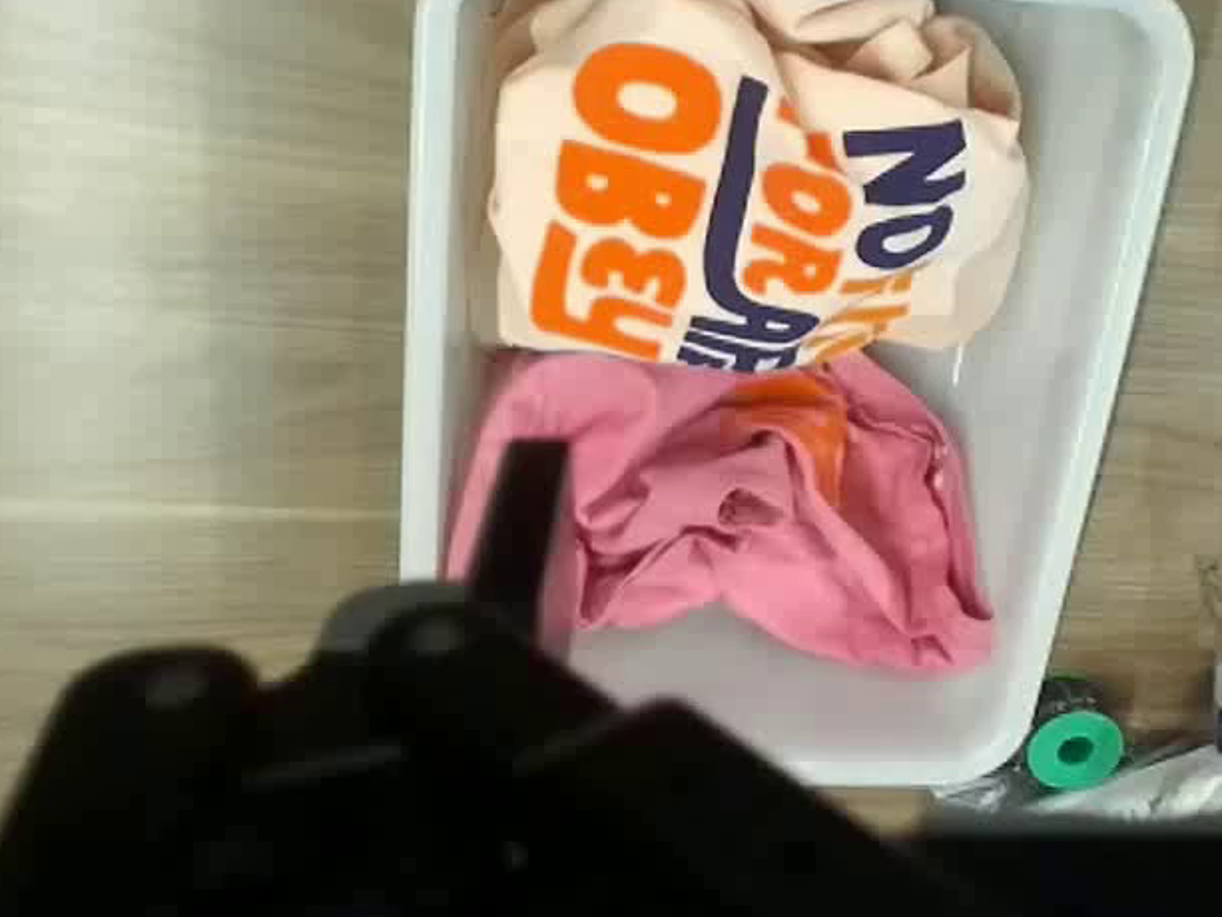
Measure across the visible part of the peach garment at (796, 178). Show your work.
Real size ≈ 20.0 cm
Endpoints: (496, 156), (1025, 195)
Size in the image = sqrt((1025 - 496)^2 + (195 - 156)^2) = 530 px
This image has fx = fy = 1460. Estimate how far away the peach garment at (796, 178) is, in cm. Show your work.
Distance = focal length * real size / size in the image = 1460 * 20.0 / 530 = 55.1 cm
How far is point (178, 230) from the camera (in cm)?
61.3
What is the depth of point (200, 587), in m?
0.69
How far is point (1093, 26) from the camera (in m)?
0.54
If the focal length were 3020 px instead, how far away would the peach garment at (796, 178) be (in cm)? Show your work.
Distance = focal length * real size / size in the image = 3020 * 20.0 / 530 = 114.0 cm
